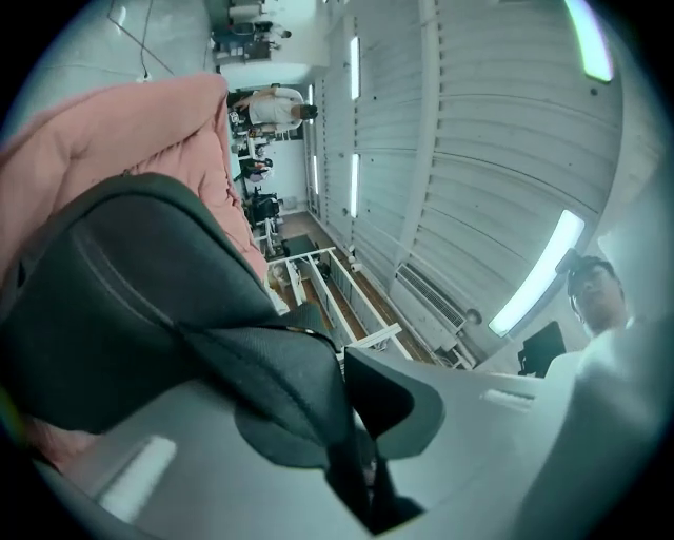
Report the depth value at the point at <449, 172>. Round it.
Approx. 153 centimeters.

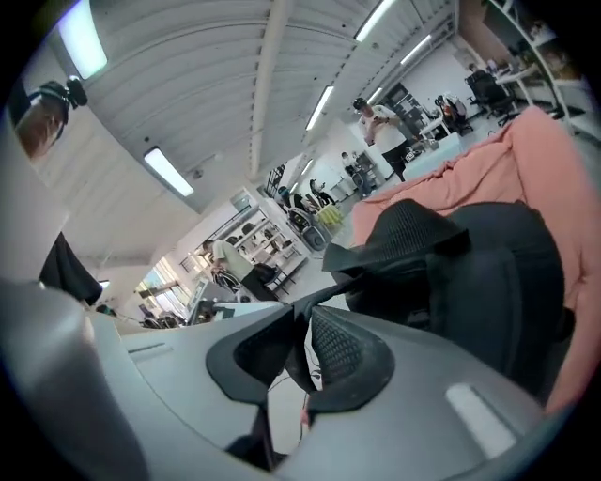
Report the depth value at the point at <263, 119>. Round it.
Approx. 207 centimeters.

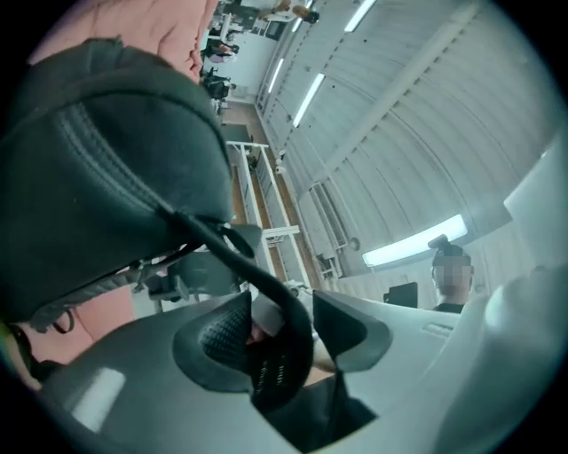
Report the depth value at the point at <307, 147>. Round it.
Approx. 295 centimeters.

